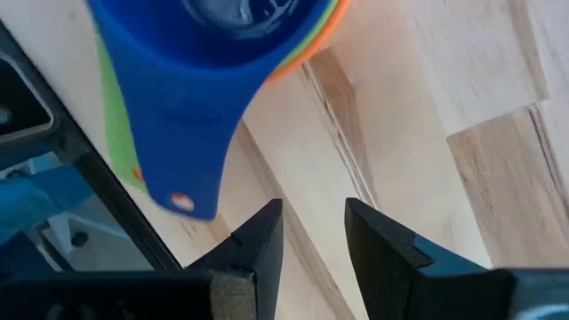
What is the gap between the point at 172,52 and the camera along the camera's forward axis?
3.53 inches

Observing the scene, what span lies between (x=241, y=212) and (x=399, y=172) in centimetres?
9.3

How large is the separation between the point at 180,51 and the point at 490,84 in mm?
130

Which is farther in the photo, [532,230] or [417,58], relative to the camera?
[532,230]

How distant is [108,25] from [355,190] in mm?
128

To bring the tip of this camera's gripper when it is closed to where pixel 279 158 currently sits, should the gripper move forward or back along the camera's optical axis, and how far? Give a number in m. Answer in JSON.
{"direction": "forward", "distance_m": 0.048}

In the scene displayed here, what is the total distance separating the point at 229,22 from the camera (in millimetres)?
117

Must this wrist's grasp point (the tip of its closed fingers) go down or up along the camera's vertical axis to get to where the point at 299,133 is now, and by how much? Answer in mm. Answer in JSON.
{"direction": "up", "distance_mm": 33}

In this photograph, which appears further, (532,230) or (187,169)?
(532,230)

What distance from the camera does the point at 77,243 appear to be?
136.0 centimetres

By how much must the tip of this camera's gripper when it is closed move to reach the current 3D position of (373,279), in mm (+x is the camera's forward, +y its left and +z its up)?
(-30, -12, -14)

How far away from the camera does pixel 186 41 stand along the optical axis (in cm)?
10.0

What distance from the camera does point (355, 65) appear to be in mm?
134

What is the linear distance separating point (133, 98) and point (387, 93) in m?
0.11

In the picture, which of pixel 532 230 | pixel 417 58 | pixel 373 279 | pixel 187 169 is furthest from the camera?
pixel 532 230

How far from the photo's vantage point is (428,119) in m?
0.14

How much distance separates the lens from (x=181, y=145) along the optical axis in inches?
3.86

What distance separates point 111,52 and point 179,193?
0.176ft

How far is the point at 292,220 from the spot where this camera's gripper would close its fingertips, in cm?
6.4

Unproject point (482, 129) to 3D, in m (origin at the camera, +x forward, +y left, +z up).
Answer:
(0.135, -0.091, 0.015)

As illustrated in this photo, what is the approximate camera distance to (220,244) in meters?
0.07

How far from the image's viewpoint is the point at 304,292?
0.19 meters

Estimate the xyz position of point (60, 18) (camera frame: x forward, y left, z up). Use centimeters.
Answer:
(14.8, 12.0, 7.4)

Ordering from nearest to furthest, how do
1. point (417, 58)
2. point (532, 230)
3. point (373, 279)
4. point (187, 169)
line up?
point (373, 279) < point (187, 169) < point (417, 58) < point (532, 230)

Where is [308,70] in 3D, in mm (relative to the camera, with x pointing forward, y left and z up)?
(138, -9, 43)

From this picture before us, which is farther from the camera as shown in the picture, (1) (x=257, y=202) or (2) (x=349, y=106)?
(1) (x=257, y=202)

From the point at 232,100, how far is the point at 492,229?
5.98 inches
